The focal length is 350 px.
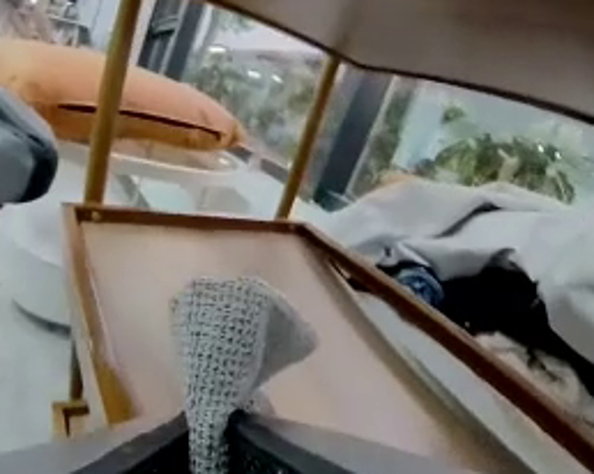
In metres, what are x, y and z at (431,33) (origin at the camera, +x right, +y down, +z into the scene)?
(0.096, -0.135, 0.219)

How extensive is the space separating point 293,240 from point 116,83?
0.848 feet

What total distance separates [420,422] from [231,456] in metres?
0.19

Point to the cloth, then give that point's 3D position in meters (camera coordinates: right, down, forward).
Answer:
(222,339), at (-0.020, 0.029, 0.094)

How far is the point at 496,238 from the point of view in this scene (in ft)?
1.44

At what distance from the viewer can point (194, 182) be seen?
0.57 meters

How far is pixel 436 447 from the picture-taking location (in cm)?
21.3

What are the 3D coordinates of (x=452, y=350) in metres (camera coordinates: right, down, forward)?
(0.140, 0.098, 0.300)

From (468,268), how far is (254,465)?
0.46 metres

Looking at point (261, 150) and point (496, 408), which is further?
point (261, 150)

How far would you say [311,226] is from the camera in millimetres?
444

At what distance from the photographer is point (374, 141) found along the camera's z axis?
1042mm

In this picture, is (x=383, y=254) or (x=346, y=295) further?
(x=383, y=254)

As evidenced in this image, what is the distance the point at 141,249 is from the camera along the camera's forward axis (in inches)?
10.50

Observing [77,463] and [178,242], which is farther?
[178,242]

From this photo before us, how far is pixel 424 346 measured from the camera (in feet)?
1.06

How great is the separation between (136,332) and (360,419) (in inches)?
5.85

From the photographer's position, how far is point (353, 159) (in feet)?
3.38
